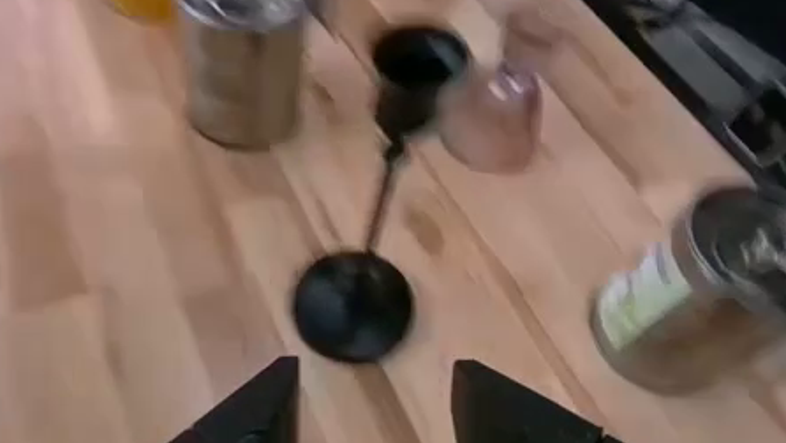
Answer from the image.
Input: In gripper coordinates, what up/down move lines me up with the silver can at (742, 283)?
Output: Down by 0.023 m
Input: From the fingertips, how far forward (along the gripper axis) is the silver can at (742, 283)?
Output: 0.137 m
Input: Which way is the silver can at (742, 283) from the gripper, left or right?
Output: Right
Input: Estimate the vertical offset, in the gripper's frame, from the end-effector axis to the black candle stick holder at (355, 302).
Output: Down by 0.055 m
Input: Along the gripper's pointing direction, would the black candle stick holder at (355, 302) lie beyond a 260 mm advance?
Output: No
